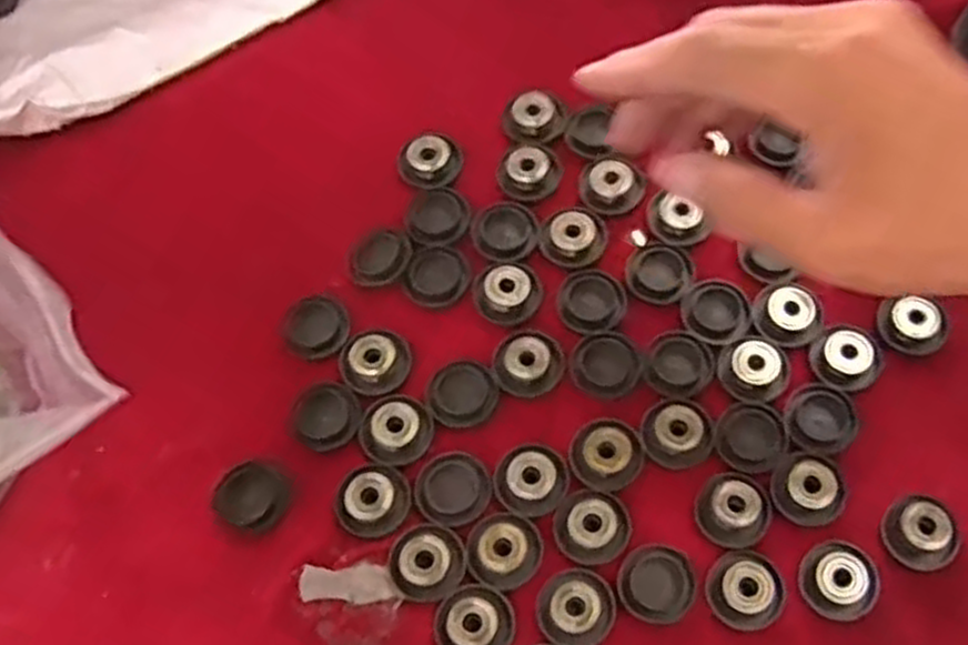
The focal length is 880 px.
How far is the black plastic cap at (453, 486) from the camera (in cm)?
39.2
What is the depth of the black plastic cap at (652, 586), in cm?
37.7
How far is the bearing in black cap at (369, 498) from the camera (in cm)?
38.8
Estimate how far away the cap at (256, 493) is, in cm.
39.3
